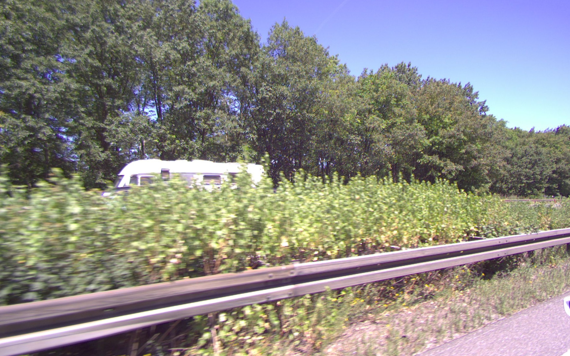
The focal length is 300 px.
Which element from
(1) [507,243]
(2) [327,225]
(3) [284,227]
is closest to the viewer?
(3) [284,227]

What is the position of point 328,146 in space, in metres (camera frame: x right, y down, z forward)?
(5.04, -3.54, 34.58)

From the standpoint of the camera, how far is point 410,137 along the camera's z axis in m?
38.8

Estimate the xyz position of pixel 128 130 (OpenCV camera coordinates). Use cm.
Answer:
(-1227, -360, 2357)

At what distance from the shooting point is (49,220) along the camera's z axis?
2115 millimetres

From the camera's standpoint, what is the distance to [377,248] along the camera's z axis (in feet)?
11.9

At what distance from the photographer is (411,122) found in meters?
37.8

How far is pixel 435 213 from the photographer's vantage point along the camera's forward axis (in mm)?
4524

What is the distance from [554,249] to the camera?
6.00m

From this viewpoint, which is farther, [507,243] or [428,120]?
[428,120]

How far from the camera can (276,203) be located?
2.80m

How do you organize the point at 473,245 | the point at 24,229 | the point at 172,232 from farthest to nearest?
the point at 473,245 → the point at 172,232 → the point at 24,229

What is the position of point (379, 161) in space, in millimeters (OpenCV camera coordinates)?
(11576, -1966, 36472)

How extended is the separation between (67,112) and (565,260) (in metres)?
26.7

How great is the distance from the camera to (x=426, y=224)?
438 cm

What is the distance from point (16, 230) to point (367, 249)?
3.32m

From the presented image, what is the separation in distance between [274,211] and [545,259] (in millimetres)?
6165

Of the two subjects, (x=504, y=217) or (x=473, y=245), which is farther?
(x=504, y=217)

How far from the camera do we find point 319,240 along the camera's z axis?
3.03m

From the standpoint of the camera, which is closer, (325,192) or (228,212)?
(228,212)

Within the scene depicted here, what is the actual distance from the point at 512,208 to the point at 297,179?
617 centimetres

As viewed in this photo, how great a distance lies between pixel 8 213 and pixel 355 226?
299 cm

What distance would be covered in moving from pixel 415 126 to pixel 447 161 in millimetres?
8209
